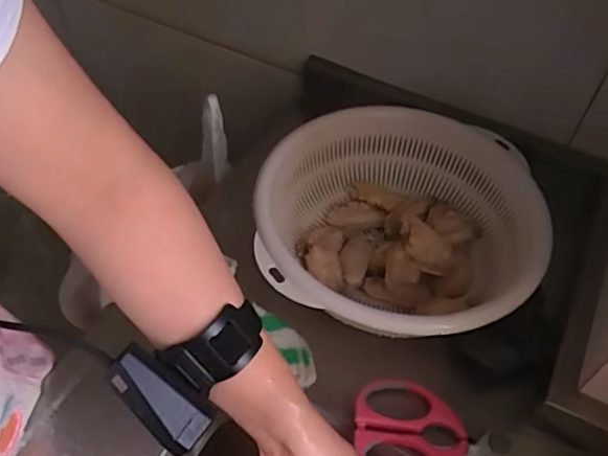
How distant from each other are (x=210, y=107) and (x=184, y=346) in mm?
337

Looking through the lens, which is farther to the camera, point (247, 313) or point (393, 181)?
point (393, 181)

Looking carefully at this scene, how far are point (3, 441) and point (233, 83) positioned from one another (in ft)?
2.00

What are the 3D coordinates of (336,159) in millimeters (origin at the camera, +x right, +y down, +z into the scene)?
(36, -76, 650)

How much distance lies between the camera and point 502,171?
1.999ft

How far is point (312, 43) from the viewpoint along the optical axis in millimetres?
847

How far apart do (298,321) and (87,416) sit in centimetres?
20.4

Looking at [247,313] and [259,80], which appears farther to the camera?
[259,80]

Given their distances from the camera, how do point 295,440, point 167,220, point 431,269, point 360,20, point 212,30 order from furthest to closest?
point 212,30 → point 360,20 → point 431,269 → point 295,440 → point 167,220

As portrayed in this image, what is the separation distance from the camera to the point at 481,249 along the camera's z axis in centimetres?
61.8

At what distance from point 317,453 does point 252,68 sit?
619mm

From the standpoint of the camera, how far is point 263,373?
376 mm

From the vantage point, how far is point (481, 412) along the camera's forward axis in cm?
52.1

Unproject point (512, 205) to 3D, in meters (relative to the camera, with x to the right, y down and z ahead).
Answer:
(0.214, -0.023, 0.599)

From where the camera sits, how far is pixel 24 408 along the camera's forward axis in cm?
47.0

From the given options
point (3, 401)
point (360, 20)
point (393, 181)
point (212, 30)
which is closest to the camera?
point (3, 401)

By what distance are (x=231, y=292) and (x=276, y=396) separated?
7.4cm

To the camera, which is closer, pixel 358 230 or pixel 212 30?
pixel 358 230

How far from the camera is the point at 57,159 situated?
0.30 meters

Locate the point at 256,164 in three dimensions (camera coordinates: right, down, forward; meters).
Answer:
(-0.079, -0.106, 0.975)

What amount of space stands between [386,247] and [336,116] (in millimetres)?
148

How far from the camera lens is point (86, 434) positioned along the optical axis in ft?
1.59

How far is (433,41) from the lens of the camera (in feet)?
2.35
